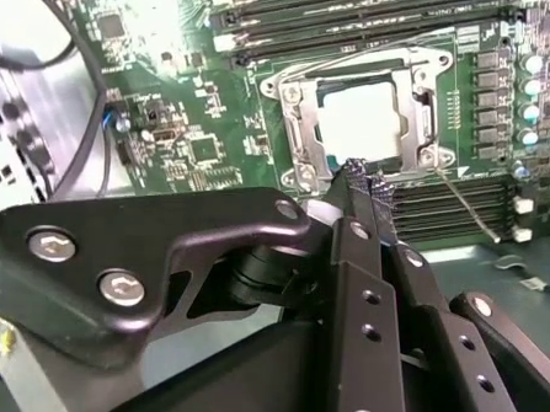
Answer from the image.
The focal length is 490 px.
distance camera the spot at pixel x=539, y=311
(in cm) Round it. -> 25 centimeters.
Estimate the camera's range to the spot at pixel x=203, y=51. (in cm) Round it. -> 27 centimeters.
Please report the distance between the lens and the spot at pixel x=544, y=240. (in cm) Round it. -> 29 centimeters.
